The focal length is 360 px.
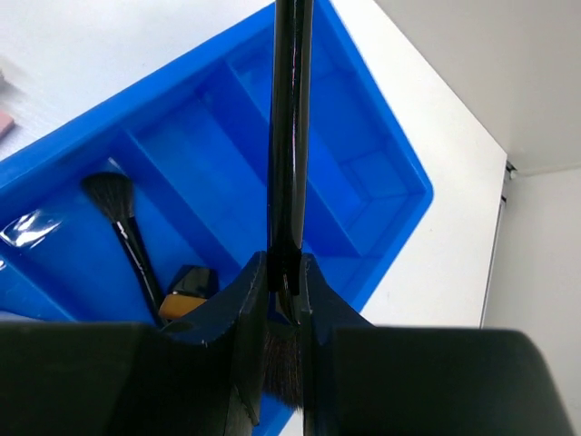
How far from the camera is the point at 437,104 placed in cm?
48.3

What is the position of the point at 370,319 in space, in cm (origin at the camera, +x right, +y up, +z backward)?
(7.7, -11.0, -37.7)

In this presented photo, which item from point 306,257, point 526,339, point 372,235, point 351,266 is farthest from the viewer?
point 372,235

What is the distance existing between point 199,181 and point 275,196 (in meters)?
0.167

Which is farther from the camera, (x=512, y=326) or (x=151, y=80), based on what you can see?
(x=512, y=326)

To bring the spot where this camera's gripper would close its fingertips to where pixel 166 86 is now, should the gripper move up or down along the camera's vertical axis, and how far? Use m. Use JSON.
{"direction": "up", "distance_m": 0.086}

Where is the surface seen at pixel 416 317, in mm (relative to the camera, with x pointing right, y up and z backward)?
(140, -121, -423)

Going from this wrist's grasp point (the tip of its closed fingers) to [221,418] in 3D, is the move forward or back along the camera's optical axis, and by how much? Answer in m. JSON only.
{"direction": "back", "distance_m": 0.082}

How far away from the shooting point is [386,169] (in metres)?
0.325

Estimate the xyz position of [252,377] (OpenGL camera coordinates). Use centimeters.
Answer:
(-1.2, -4.2, -9.2)

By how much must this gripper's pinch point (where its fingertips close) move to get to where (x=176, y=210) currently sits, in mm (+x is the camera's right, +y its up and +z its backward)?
(-74, 22, -83)

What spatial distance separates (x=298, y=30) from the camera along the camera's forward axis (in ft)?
0.367

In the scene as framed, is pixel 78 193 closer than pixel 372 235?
Yes

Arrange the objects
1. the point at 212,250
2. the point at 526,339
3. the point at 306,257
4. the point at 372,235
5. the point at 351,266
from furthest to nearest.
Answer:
the point at 372,235 > the point at 351,266 > the point at 212,250 > the point at 306,257 > the point at 526,339

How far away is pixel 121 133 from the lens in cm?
19.6

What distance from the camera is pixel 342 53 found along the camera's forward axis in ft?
0.877

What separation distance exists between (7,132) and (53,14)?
8.4cm

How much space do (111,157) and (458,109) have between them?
0.468 metres

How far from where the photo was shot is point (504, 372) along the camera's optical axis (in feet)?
0.101

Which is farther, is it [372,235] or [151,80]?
[372,235]

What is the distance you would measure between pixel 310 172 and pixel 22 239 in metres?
0.224

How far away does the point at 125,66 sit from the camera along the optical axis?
0.828 ft

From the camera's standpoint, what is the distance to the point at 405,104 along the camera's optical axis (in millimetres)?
441

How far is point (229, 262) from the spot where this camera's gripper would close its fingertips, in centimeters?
10.1

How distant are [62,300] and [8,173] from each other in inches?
3.79

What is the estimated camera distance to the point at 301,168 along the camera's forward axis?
12.2cm

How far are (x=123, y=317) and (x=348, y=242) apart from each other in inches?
6.83
